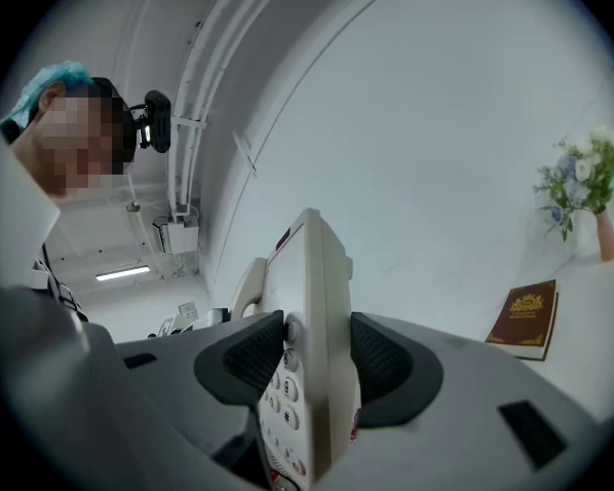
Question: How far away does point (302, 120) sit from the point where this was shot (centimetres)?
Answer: Approximately 72.2 centimetres.

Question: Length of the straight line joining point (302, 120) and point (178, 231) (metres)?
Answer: approx 2.798 metres

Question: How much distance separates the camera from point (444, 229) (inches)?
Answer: 15.4 inches from the camera.

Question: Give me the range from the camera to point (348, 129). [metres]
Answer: Maybe 0.556 metres.

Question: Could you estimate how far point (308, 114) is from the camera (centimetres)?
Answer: It's about 68.4 centimetres away.

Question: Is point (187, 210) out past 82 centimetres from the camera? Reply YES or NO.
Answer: YES

